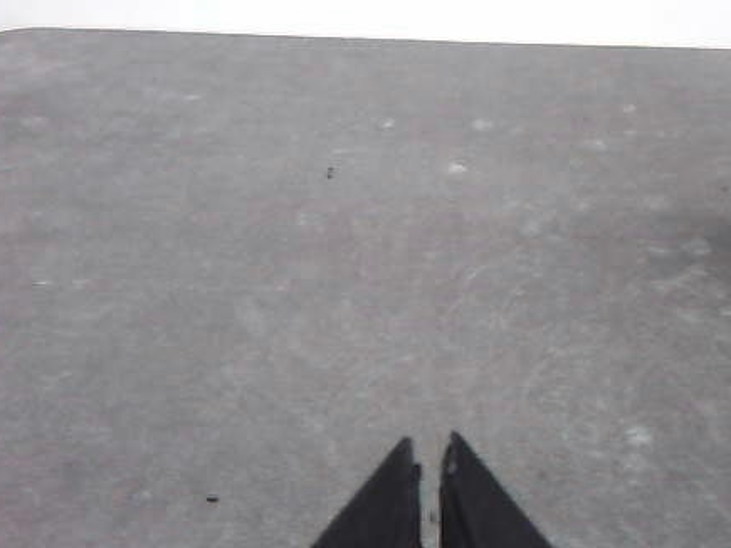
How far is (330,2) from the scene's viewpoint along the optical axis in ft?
2.239

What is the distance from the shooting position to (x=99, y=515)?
257 millimetres

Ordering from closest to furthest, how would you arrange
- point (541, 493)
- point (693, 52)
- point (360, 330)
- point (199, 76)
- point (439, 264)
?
point (541, 493) → point (360, 330) → point (439, 264) → point (199, 76) → point (693, 52)

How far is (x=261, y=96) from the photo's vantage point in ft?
1.902

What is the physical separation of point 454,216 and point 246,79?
267 mm

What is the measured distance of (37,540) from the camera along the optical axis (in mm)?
250

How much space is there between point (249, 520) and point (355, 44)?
52.6 cm

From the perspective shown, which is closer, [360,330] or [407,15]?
[360,330]

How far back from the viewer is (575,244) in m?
0.393

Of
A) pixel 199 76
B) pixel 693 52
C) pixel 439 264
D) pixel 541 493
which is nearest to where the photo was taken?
pixel 541 493

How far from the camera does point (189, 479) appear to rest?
0.268 meters

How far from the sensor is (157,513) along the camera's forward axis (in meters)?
0.257

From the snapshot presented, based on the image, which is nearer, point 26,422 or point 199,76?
point 26,422

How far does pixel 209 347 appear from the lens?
33.0 cm

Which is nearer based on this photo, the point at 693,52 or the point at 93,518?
the point at 93,518

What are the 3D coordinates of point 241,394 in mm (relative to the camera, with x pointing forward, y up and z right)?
(304, -47, -48)

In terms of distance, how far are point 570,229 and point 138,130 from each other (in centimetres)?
29.6

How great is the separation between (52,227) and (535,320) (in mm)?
256

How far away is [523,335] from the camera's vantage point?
1.084 ft

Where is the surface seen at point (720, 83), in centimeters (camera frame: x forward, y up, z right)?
(60.0, 15.5, 28.7)

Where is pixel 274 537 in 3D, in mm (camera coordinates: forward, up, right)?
(247, -84, -29)

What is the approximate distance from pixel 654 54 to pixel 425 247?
1.290 ft

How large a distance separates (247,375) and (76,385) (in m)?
0.065
